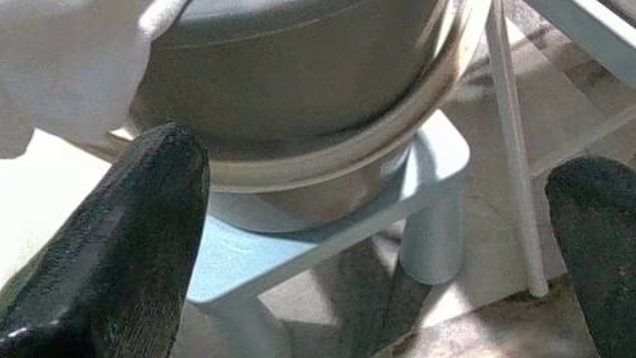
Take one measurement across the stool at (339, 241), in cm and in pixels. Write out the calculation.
Physical size ≈ 27.1 cm
Endpoints: (209, 317), (465, 170)
Size in the image = sqrt((465 - 209)^2 + (317 - 170)^2) = 295 px
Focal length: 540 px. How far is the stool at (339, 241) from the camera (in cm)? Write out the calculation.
Depth = focal length * physical size / size in the image = 540 * 27.1 / 295 = 49.6 cm
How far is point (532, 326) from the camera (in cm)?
70.3
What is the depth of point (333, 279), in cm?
75.6
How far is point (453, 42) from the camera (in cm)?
34.9
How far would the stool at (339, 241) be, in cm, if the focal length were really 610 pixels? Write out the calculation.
Depth = focal length * physical size / size in the image = 610 * 27.1 / 295 = 56.0 cm
